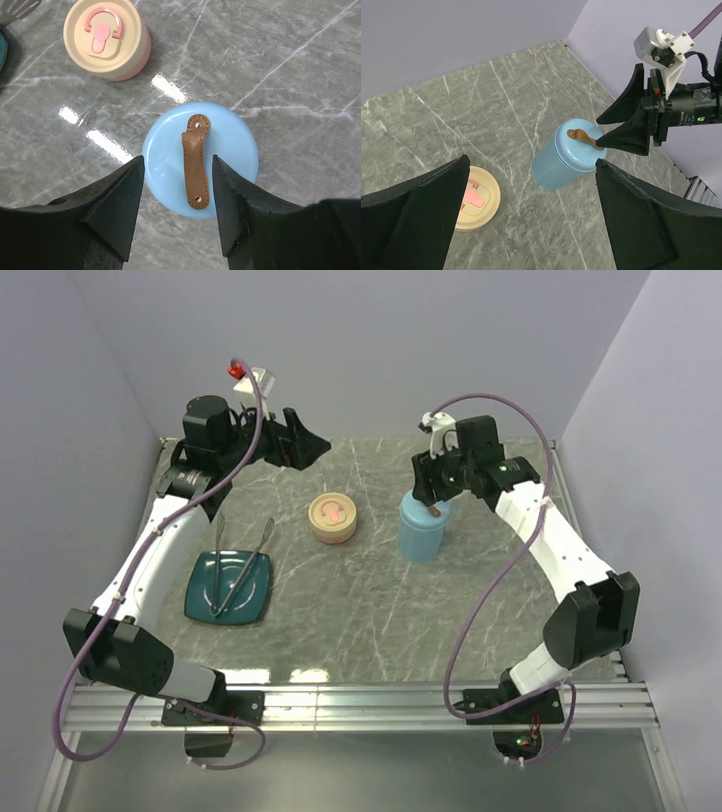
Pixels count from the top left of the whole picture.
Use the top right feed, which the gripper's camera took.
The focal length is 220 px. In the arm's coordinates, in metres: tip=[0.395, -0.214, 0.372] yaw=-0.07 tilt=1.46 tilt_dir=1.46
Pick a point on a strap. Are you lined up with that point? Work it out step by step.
Strap: at (580, 136)
Going straight down, the gripper lands at: (472, 235)
Error right in the image ~ 0.148 m
Error up in the image ~ 0.157 m
Image right, in the arm's axes = (cos(yaw), sin(yaw)) = (cos(-0.07), sin(-0.07)) = (0.998, -0.070)
Image up, in the arm's axes = (-sin(yaw), cos(yaw)) = (0.070, 0.998)
Move = error right * image right + error up * image up = 0.148 * (0.998, -0.070) + 0.157 * (0.070, 0.998) = (0.159, 0.146) m
Goal = tip + move = (0.395, -0.214) + (0.159, 0.146) = (0.554, -0.068) m
Distance to move = sqrt(0.159**2 + 0.146**2) = 0.216 m
Lined up (within 0.02 m)? 0.216 >= 0.02, so no
